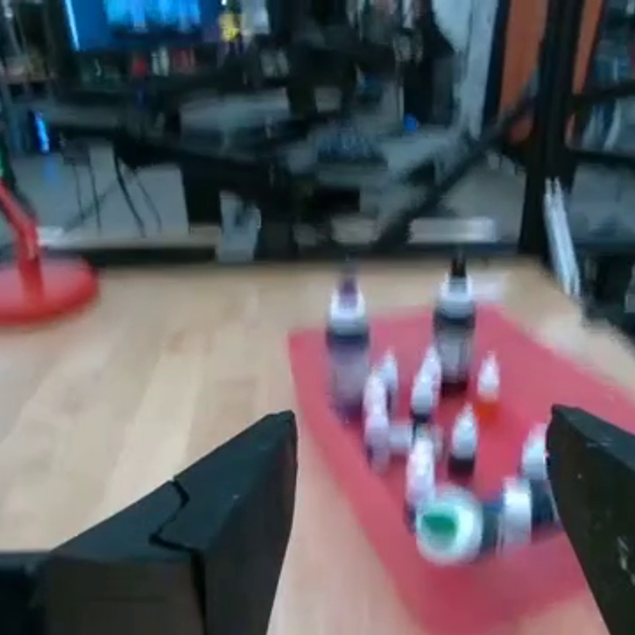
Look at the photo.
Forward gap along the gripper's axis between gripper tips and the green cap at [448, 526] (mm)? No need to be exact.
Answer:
122 mm.
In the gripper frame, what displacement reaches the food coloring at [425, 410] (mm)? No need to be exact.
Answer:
36 mm right; 157 mm down; 293 mm forward.
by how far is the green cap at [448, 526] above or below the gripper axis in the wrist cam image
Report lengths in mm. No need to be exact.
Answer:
125 mm down.
